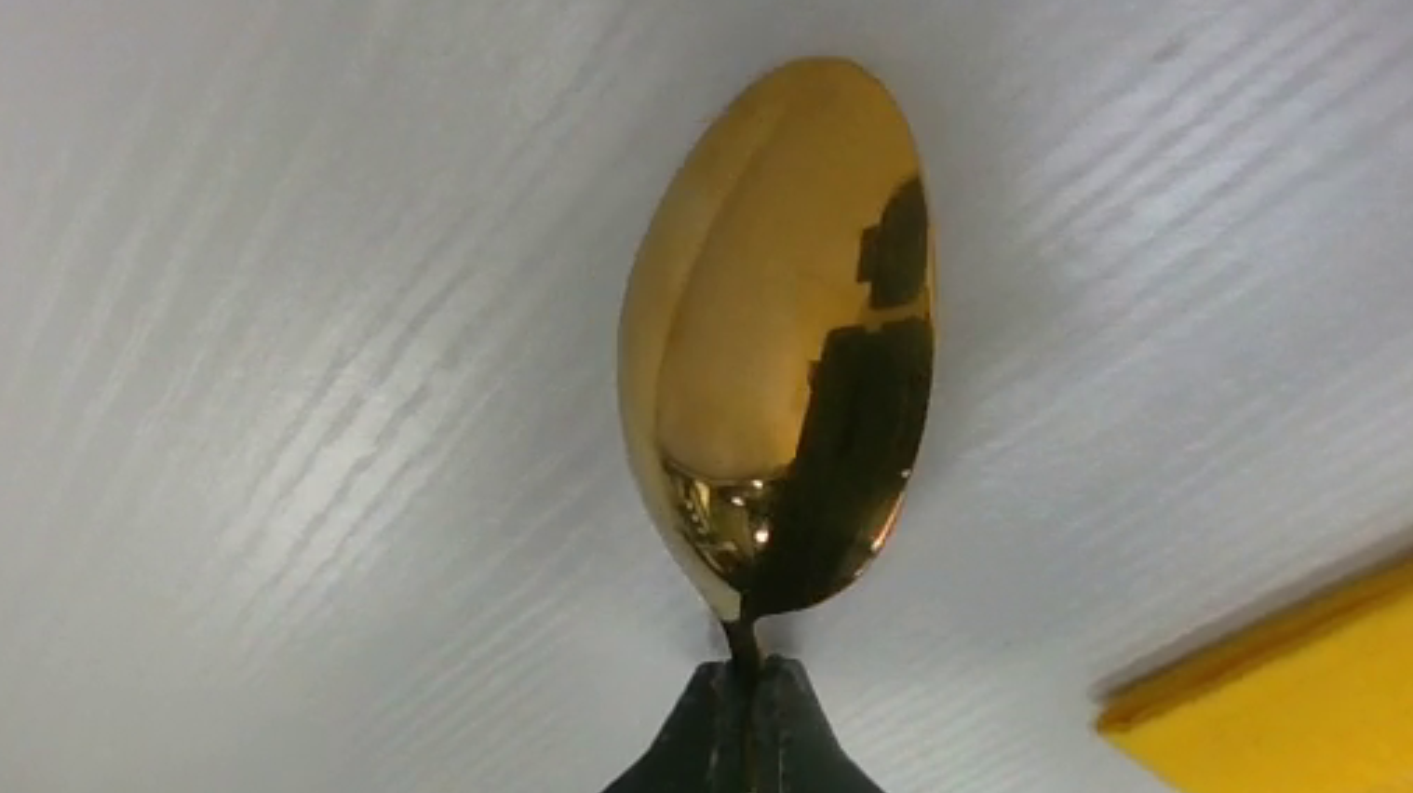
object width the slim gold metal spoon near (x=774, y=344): 1.2 in
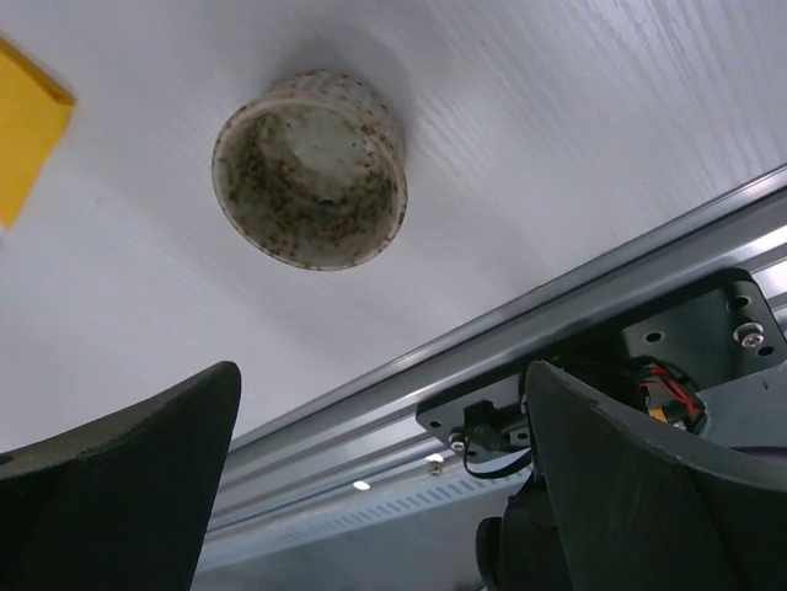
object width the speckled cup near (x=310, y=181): 2.7 in
